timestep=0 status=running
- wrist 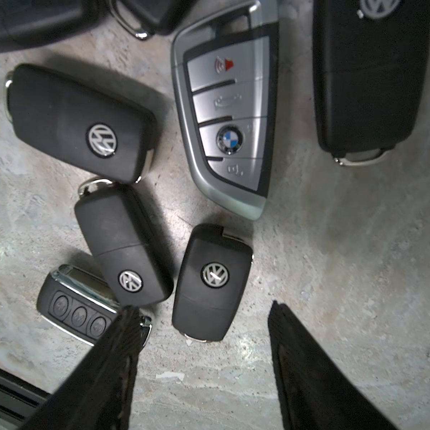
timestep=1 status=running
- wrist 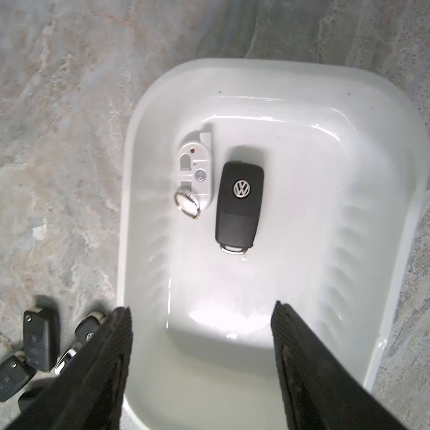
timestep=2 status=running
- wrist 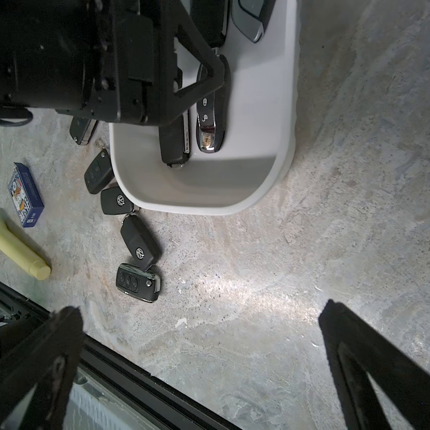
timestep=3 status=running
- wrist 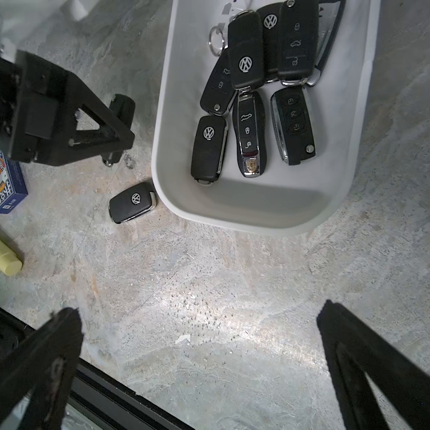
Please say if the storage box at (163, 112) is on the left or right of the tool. left
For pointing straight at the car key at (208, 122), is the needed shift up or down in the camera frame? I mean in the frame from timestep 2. up
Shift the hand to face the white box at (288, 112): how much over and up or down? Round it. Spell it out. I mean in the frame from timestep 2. two inches right; three inches up
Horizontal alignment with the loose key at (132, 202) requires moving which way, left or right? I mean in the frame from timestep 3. left
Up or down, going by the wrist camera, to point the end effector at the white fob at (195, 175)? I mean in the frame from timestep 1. up
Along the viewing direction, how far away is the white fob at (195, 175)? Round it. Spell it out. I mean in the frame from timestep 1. eight inches
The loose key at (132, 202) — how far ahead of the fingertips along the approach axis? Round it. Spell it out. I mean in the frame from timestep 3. eight inches
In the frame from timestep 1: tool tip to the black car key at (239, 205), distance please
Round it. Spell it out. four inches
